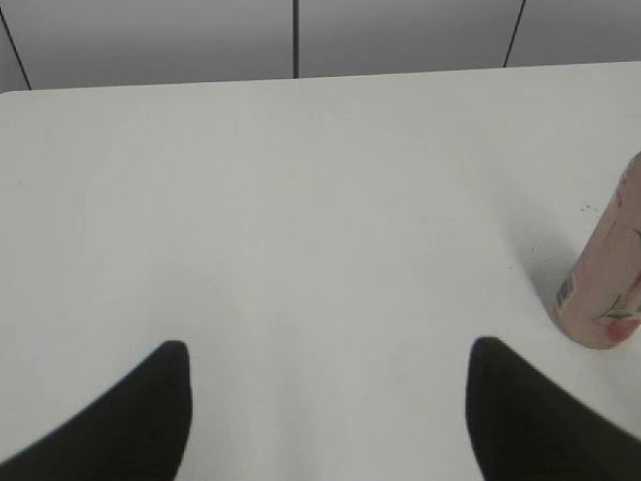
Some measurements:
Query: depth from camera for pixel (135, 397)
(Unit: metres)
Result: about 0.093 m
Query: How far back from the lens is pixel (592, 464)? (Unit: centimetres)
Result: about 7.4 cm
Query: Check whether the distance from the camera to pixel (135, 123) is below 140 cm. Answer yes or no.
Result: yes
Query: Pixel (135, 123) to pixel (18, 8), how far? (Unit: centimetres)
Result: about 21.2 cm
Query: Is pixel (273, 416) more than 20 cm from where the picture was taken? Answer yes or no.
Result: yes
